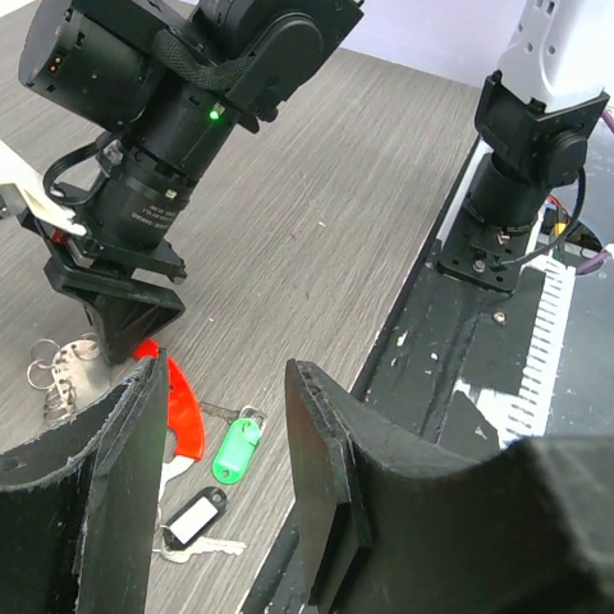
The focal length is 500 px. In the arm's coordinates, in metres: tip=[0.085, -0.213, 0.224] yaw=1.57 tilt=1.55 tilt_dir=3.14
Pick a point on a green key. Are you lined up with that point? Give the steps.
Green key: pixel (234, 454)
Where the gripper would land if it went straight down: (225, 547)
Offset right in the picture ≈ 0.007 m
Offset up in the picture ≈ 0.059 m
Picture right, in the arm's axes = (cos(yaw), sin(yaw)) = (cos(1.57), sin(1.57)) = (0.001, 1.000)
Picture up, in the arm's axes = (-sin(yaw), cos(yaw)) = (-1.000, 0.001)
Move = offset right × picture right + offset up × picture up = 0.007 × (0.001, 1.000) + 0.059 × (-1.000, 0.001) = (-0.059, 0.007) m
Goal = tip + move = (0.085, -0.213) + (-0.059, 0.007) = (0.026, -0.206) m
Distance to move = √((-0.059)² + 0.007²) = 0.059 m
Lined up (within 0.02 m)? 0.059 ≥ 0.02, so no
